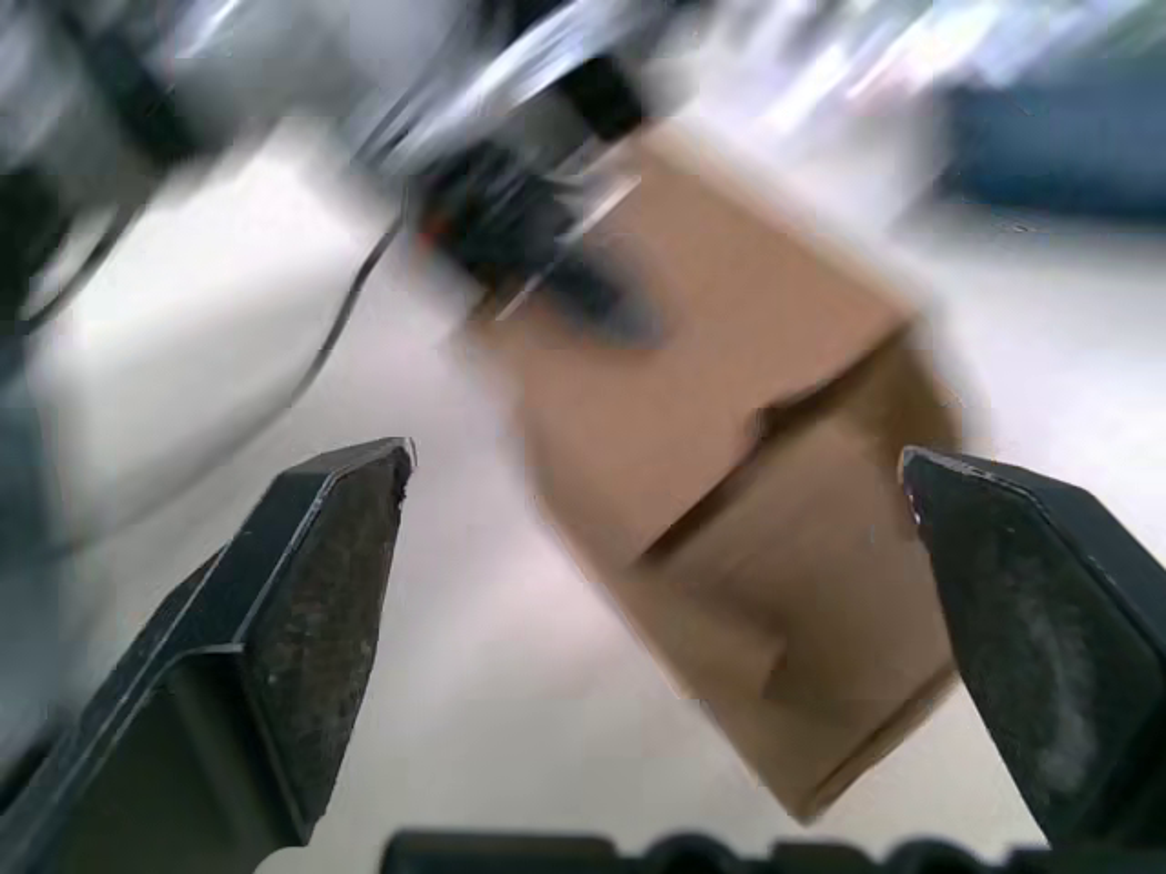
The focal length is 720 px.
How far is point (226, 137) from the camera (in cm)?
23.3
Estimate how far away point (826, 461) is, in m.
0.180
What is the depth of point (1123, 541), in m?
0.069
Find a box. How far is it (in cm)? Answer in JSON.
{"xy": [715, 468], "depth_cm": 18.0}
